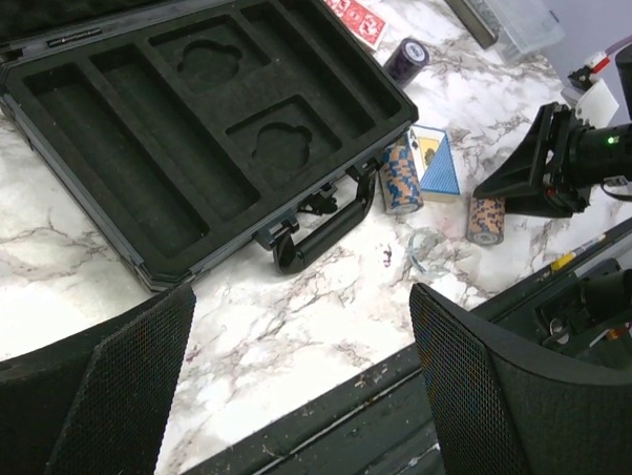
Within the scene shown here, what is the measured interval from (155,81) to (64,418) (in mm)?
336

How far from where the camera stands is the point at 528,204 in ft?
1.53

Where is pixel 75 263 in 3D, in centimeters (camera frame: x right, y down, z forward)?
(-18.8, 2.0, 31.9)

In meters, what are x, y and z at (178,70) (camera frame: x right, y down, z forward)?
(-0.125, -0.152, 0.375)

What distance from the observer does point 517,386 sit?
7.1cm

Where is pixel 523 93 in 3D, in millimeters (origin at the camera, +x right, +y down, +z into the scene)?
(337, -234, 660)

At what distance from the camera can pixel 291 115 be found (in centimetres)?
39.4

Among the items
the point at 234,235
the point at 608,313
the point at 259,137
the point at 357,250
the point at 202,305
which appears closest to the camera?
the point at 234,235

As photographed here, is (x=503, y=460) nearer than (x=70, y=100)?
Yes

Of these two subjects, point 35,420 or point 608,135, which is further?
point 608,135

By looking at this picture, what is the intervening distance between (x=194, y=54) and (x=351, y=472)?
404 mm

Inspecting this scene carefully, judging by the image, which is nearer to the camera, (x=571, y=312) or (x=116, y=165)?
(x=116, y=165)

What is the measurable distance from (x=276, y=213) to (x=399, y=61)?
0.26 meters

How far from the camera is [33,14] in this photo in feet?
1.04

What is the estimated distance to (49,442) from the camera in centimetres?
7.1

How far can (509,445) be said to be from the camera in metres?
0.07

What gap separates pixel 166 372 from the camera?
125 mm

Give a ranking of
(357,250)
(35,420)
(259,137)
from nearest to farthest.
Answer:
(35,420) < (259,137) < (357,250)

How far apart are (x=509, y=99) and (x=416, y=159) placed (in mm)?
276

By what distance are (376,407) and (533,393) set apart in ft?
1.11

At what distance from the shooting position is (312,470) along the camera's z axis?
0.33m

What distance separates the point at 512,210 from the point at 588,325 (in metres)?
0.18

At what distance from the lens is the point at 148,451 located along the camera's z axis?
11.1cm
